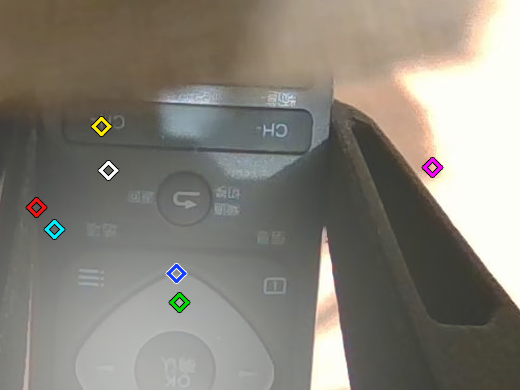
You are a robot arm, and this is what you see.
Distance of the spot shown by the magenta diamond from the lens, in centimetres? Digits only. 18.1
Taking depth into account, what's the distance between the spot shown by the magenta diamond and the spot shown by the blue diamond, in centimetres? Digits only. 10.0
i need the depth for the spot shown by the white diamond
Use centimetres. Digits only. 9.9
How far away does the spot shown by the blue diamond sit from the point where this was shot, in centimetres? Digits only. 10.0
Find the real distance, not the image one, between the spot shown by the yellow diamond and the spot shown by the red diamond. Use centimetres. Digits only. 1.6
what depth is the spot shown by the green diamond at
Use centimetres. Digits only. 9.8
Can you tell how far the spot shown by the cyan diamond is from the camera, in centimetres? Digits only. 9.8
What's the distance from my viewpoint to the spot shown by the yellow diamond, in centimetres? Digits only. 9.8
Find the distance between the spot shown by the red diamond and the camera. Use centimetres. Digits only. 9.6
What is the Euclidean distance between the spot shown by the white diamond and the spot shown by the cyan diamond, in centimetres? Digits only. 1.2
